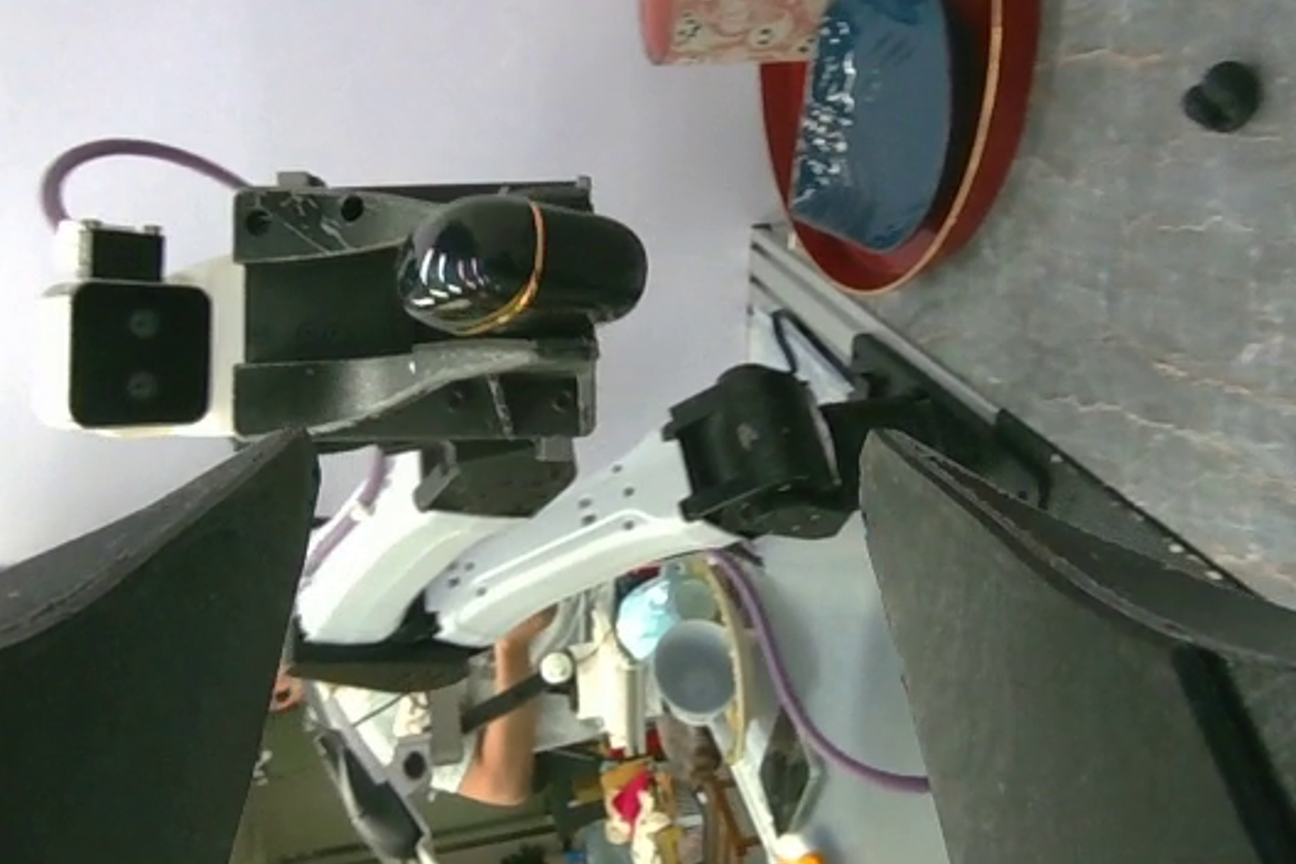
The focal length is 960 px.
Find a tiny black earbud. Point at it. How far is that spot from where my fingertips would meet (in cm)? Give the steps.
Where the fingertips would meet: at (589, 440), depth ≈ 14.9 cm
Tiny black earbud: at (1226, 96), depth ≈ 33.2 cm
Forward = object depth − fingertip depth = 33.2 − 14.9 = 18.3 cm
Right of the fingertips ≈ 22.0 cm
Down from the fingertips ≈ -9.4 cm
Total distance = √(forward² + right² + down²) = √(18.3² + 22.0² + (-9.4)²) = 30.1 cm
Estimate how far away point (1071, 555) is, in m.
0.090
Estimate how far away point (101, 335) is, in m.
0.267
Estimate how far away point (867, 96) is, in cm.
57.2
